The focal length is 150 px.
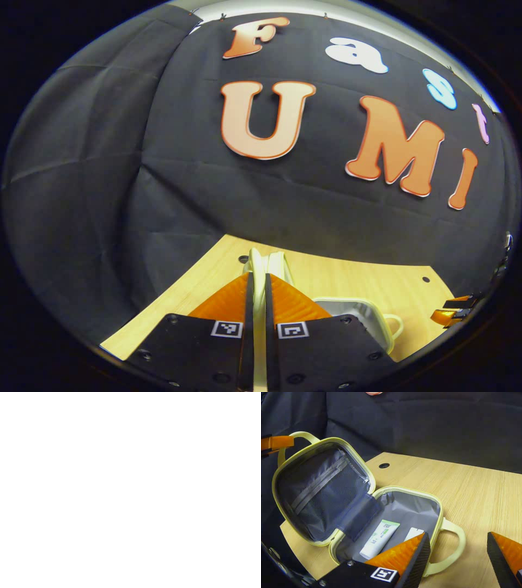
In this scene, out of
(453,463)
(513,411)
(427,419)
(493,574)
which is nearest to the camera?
(493,574)

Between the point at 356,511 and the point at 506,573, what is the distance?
1.159 ft

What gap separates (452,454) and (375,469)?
0.375 m

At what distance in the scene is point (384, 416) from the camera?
2.136 feet

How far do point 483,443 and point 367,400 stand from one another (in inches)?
23.20

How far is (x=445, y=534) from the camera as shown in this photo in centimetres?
34.3

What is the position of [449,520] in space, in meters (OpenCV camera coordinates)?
(0.151, 0.093, 0.376)

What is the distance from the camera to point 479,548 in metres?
0.277

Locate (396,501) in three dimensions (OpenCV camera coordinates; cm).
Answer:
(1.4, 3.9, 45.0)

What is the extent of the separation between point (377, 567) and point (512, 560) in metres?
0.090

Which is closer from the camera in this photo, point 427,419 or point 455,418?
point 455,418

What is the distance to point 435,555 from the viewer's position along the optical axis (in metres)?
0.305

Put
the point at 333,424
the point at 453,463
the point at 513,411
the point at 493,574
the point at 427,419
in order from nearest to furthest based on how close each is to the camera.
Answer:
the point at 493,574
the point at 513,411
the point at 427,419
the point at 453,463
the point at 333,424

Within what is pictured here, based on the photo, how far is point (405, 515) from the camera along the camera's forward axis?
418 mm

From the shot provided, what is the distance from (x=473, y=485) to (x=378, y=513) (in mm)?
333

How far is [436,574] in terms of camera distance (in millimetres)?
263

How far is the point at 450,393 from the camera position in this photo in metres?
0.387

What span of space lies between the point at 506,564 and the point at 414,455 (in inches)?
28.22

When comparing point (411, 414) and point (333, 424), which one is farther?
point (333, 424)

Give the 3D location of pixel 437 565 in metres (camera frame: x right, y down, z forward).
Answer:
(0.080, 0.182, 0.278)

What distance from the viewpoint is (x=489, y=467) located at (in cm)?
51.0

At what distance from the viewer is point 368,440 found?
2.613 feet

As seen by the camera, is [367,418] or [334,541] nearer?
[334,541]
